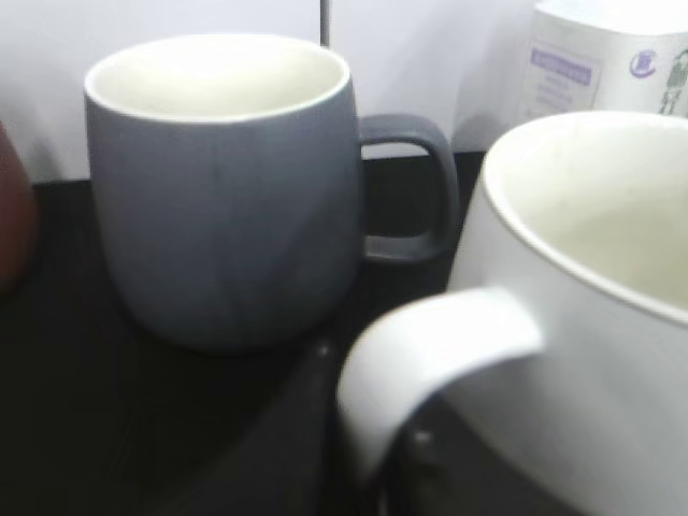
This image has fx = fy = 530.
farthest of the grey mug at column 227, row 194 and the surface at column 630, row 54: the surface at column 630, row 54
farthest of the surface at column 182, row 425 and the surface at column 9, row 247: the surface at column 9, row 247
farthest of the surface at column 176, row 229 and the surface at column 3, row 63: the surface at column 3, row 63
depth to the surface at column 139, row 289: 16.6cm
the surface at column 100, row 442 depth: 14.9cm
